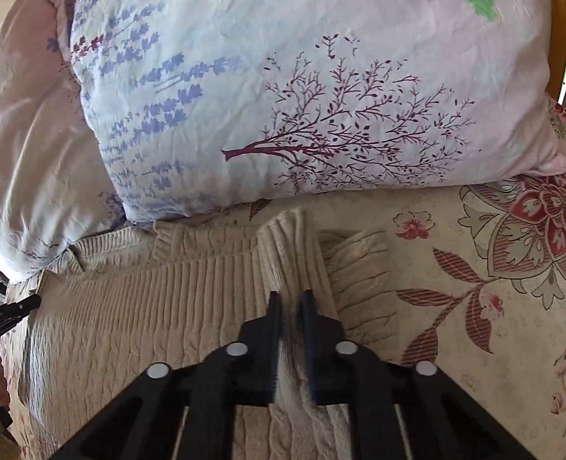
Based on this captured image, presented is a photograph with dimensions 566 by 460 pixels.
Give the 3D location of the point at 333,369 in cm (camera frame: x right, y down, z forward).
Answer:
(1.6, 4.4, 7.1)

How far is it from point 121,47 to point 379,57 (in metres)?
0.163

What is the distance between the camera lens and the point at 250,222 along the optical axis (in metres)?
0.197

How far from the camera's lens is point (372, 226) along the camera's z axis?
0.164m

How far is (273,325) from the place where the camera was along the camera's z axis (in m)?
0.093

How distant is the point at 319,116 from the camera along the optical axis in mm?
121

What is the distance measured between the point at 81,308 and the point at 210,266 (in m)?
0.180

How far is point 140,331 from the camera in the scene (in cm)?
16.9

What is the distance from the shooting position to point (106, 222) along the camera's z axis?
0.807 ft

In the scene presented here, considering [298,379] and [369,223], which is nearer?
[298,379]

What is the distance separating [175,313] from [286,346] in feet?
0.322

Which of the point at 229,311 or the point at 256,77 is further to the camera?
the point at 229,311

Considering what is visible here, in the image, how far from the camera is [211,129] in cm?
13.6

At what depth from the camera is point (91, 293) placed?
0.701ft

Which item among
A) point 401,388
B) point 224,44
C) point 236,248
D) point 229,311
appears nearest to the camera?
point 401,388

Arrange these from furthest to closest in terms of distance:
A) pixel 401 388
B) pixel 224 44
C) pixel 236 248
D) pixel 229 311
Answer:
1. pixel 236 248
2. pixel 229 311
3. pixel 224 44
4. pixel 401 388

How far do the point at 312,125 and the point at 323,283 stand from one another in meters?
0.081

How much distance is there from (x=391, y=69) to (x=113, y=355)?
0.276 metres

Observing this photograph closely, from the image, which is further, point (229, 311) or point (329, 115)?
point (229, 311)

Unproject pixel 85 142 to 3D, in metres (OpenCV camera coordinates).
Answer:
(-0.199, -0.088, 0.190)

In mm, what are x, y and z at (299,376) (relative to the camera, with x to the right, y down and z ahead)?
(7, 69, 107)

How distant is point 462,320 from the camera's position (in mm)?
112

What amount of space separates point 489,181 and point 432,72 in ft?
0.309
